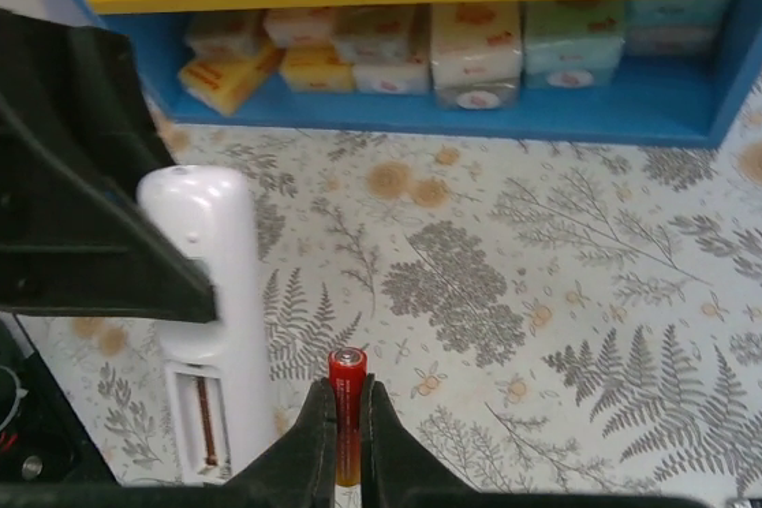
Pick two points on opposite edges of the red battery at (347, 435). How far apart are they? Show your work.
Actual size ≈ 3.6 cm
Edges: (347, 347), (347, 486)
Apparent size = 486 − 347 = 139 px
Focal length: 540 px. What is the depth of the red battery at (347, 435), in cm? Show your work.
Depth = focal length × actual size ÷ apparent size = 540 × 3.6 ÷ 139 = 14.0 cm
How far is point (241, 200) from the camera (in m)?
0.182
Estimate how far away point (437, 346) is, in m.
0.401
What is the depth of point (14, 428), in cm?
46.0
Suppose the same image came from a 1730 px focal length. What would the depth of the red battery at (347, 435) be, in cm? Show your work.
Depth = focal length × actual size ÷ apparent size = 1730 × 3.6 ÷ 139 = 44.8 cm
